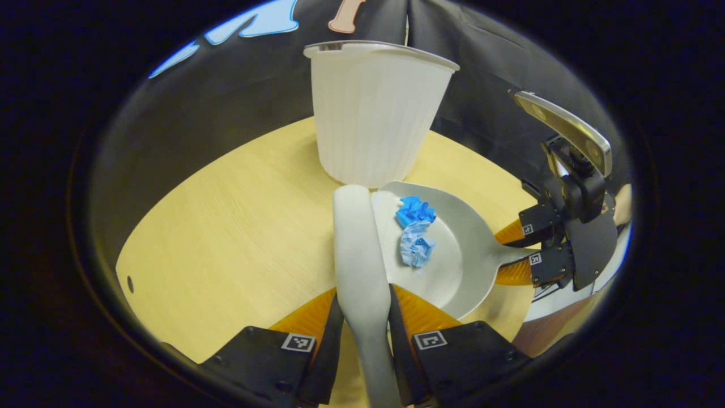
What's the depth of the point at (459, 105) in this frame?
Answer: 449 millimetres.
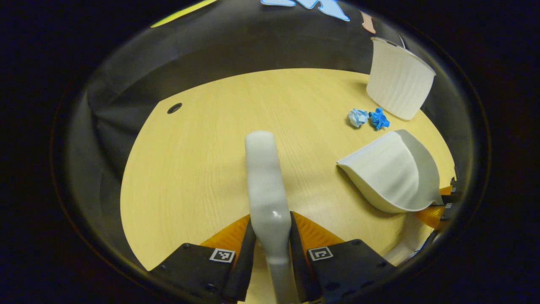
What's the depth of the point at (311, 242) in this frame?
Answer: 78 millimetres.
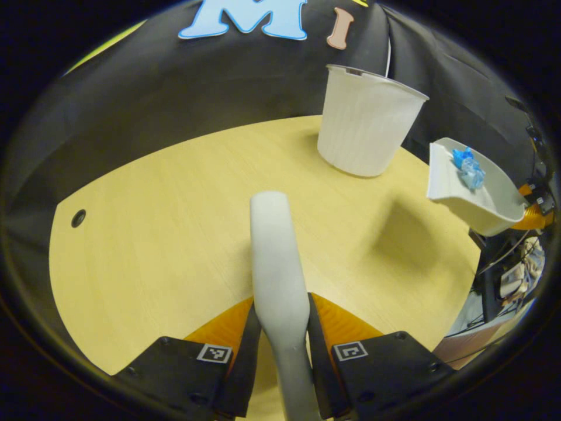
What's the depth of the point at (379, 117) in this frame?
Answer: 256 millimetres.
